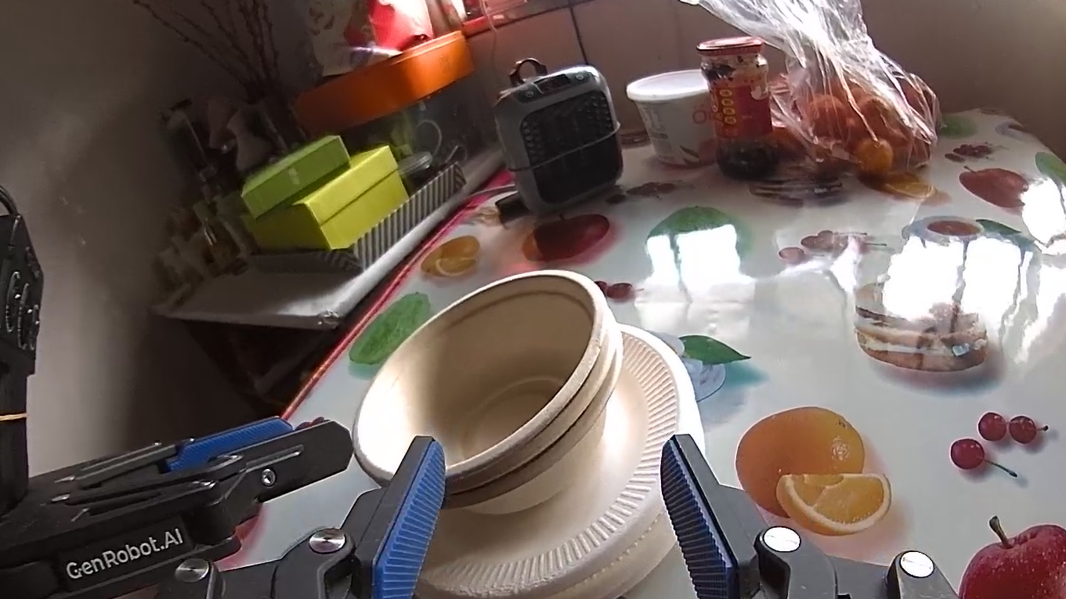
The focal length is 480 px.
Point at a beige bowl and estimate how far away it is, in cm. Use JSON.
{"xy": [500, 373], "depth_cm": 25.8}
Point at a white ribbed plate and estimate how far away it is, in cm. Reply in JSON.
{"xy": [547, 564], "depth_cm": 17.2}
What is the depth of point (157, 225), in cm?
80.1
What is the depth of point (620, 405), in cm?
23.8
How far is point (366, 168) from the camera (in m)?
0.57
